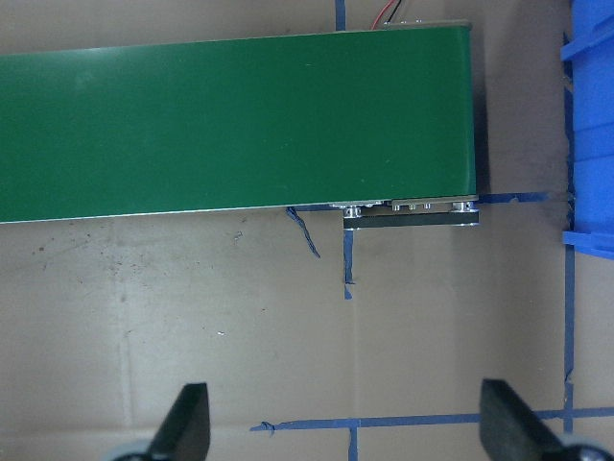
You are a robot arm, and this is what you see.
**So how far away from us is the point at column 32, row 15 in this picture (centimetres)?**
46.0 cm

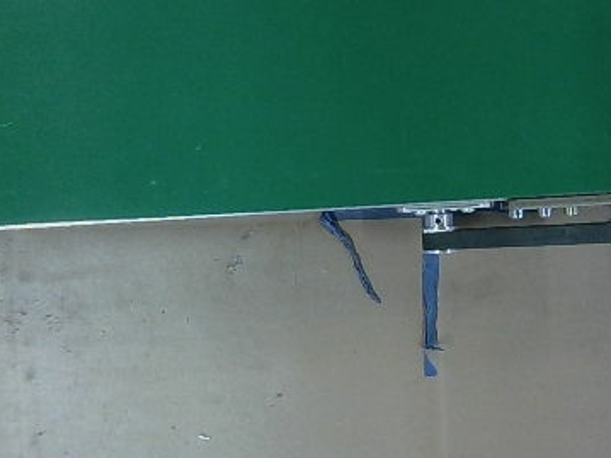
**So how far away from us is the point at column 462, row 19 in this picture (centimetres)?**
39.5 cm

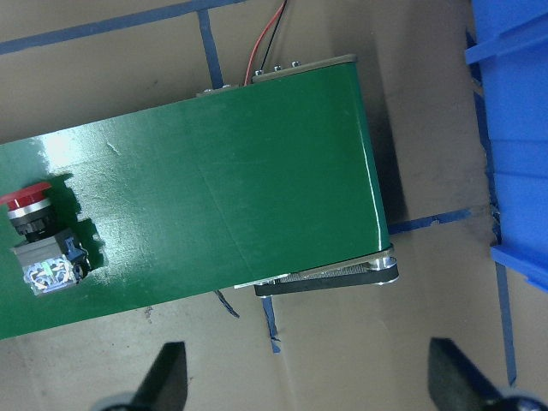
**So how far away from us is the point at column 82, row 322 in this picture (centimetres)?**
39.6 cm

